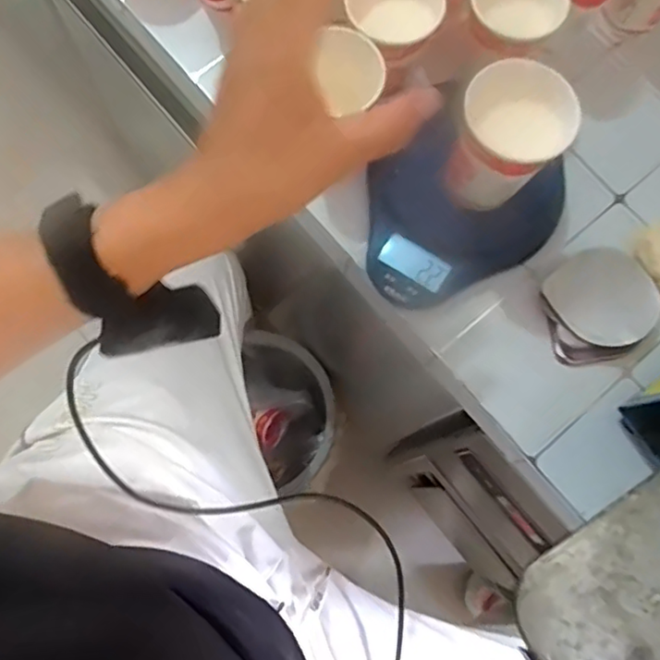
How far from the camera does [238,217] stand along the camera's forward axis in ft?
0.989

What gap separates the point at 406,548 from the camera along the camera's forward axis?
1178 millimetres

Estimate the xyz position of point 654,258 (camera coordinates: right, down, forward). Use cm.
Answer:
(24.4, -5.4, 47.1)

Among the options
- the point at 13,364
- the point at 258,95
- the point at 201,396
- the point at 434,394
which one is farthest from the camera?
the point at 434,394

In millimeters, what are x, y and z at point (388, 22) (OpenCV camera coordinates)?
(42, -220, 445)

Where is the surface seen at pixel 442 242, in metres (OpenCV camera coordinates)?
(0.084, -0.065, 0.466)

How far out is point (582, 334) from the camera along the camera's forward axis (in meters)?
0.451

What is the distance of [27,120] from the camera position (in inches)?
64.76

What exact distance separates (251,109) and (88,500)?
1.062 ft

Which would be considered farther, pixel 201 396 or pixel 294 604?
pixel 201 396

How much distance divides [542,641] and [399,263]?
255 millimetres

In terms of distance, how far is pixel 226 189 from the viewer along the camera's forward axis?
291 millimetres

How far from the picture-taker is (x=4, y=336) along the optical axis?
332 mm

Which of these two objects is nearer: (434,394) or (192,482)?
(192,482)

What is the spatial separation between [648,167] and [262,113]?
0.368 metres

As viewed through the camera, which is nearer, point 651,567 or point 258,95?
point 258,95

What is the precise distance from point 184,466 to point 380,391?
45.6 centimetres

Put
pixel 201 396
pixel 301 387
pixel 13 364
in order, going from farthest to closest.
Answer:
pixel 301 387 → pixel 201 396 → pixel 13 364

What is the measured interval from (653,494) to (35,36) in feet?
5.462

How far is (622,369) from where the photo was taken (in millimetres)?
462

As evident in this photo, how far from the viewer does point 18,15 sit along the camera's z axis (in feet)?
4.777

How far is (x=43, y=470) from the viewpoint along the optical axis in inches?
19.55

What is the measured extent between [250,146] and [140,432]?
328 mm
